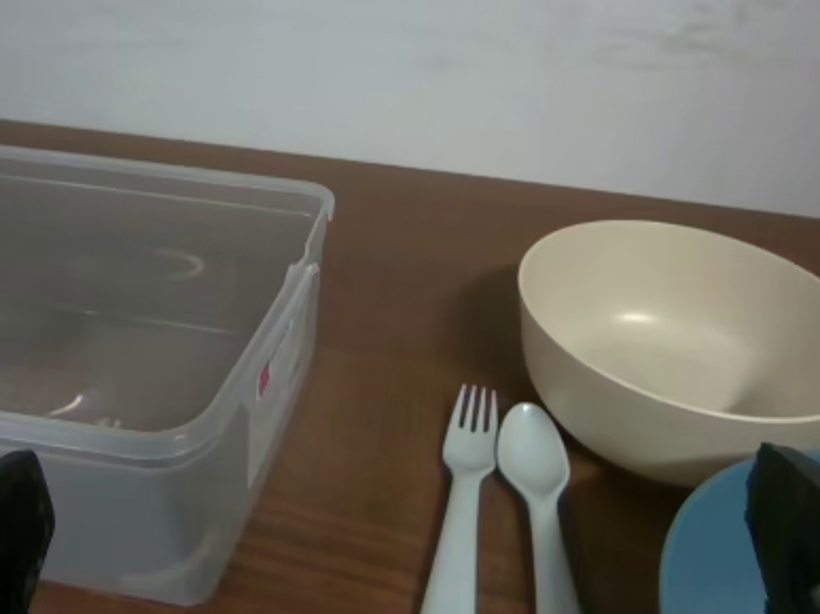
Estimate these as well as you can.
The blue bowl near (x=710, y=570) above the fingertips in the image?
No
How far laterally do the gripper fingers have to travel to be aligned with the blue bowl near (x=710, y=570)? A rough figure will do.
Right 0.11 metres
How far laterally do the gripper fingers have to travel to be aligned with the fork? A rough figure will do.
Right 0.04 metres
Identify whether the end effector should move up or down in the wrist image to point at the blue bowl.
Down
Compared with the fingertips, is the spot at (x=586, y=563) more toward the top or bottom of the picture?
Bottom
